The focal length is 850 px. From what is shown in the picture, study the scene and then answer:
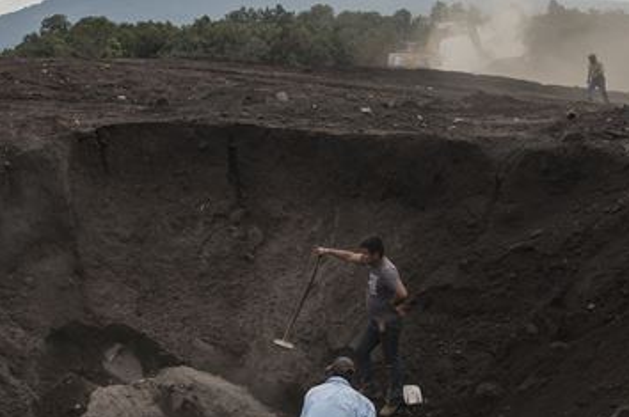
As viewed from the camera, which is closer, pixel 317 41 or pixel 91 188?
pixel 91 188

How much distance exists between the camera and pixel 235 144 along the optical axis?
11.1m

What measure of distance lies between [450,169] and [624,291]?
2.86m

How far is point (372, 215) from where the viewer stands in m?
10.7

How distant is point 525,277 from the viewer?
9029 millimetres

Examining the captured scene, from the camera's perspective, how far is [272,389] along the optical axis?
9553mm

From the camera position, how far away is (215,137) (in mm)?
11092

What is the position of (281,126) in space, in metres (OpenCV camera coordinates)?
(-0.44, -1.08, 11.23)

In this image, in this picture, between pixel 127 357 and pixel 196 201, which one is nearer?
pixel 127 357

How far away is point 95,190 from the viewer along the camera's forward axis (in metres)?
10.3

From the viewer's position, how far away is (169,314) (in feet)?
32.3

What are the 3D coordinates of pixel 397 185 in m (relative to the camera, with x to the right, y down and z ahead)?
(1.02, -0.29, 10.69)

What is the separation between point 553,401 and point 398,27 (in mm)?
29777

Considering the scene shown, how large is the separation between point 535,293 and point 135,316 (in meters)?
4.38

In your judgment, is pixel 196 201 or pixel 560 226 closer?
pixel 560 226

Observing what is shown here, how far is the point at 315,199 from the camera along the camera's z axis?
1099cm

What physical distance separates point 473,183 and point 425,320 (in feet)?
6.06

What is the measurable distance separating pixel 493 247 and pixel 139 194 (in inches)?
172

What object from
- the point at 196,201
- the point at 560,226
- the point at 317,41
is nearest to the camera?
the point at 560,226

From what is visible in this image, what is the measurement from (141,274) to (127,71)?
5.69 metres

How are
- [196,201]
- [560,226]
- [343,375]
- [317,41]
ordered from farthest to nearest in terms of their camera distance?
[317,41] → [196,201] → [560,226] → [343,375]

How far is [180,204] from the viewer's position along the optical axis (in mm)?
10820

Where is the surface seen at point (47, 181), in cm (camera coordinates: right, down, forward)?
(-310, -31, 964)
